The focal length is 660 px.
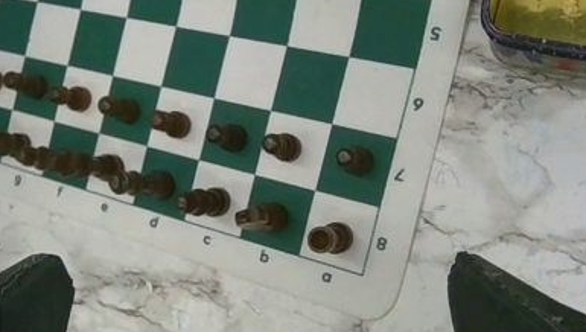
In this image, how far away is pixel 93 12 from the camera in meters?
0.42

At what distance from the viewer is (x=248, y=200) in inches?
14.74

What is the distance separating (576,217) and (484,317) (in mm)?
214

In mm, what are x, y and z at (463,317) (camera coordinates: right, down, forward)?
(36, 32, 139)

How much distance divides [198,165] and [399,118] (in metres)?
0.12

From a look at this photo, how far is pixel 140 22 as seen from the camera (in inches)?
16.06

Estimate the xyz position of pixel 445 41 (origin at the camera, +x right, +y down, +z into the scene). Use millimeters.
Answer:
(78, -63, 341)

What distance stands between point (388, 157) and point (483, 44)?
7.3 centimetres

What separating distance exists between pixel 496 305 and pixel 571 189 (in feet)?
0.73

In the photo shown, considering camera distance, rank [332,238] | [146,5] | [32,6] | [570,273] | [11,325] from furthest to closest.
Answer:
[32,6] > [146,5] > [332,238] > [570,273] > [11,325]

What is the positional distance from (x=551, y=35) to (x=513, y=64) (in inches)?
0.85

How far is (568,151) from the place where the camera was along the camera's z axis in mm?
318

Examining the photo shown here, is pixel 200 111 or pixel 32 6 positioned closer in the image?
pixel 200 111

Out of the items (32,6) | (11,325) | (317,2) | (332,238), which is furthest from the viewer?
(32,6)

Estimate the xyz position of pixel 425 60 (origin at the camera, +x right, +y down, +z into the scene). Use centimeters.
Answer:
(6.8, -5.4, 34.4)

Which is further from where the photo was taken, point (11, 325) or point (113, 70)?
point (113, 70)

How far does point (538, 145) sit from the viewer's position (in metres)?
0.32

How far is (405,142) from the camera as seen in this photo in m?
0.34

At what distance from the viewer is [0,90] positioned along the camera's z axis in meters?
0.45

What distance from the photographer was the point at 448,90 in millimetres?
338

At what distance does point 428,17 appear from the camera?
345 mm

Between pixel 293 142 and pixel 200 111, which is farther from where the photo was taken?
pixel 200 111

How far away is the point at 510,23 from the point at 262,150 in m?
0.14
